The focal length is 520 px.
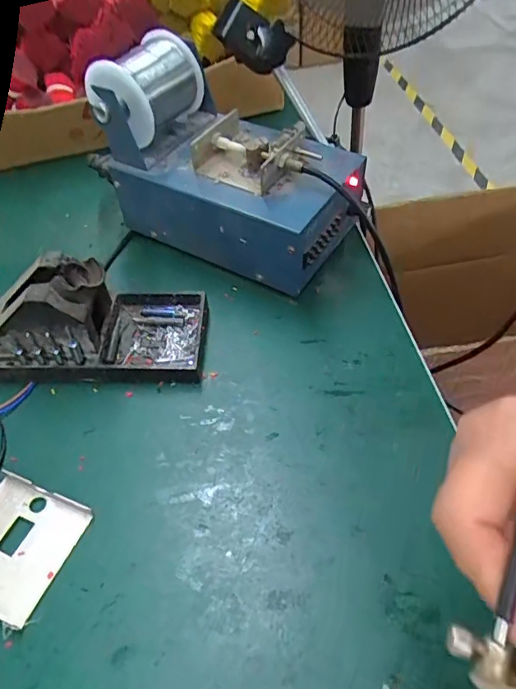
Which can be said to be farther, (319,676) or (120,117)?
(120,117)

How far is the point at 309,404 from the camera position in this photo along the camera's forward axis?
0.358 meters

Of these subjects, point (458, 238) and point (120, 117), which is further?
point (458, 238)

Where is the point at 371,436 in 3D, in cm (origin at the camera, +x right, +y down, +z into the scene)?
(7.4, 6.0, 34.2)

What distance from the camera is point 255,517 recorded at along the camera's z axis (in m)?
0.310

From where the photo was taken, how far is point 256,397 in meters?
0.365

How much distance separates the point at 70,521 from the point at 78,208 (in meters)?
0.334

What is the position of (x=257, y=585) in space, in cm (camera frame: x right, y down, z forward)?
(0.0, 13.2, 28.6)

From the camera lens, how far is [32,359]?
0.372 meters

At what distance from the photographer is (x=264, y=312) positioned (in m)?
0.420

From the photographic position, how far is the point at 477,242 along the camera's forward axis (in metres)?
0.889

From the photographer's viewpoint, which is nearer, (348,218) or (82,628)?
(82,628)

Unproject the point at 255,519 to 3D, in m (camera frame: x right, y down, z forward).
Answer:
(-0.002, 0.103, 0.309)

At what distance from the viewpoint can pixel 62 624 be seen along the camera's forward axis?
0.278 meters

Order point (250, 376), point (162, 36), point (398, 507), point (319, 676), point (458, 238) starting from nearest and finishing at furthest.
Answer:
1. point (319, 676)
2. point (398, 507)
3. point (250, 376)
4. point (162, 36)
5. point (458, 238)

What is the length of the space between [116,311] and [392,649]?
0.958 ft

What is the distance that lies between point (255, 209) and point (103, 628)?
0.942 ft

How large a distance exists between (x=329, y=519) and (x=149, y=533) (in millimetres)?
106

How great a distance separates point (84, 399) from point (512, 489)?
0.954 ft

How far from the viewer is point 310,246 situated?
0.399 meters

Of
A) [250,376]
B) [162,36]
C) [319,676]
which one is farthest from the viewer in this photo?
[162,36]

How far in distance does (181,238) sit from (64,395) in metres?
0.168

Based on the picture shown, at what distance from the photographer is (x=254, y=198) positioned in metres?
0.400
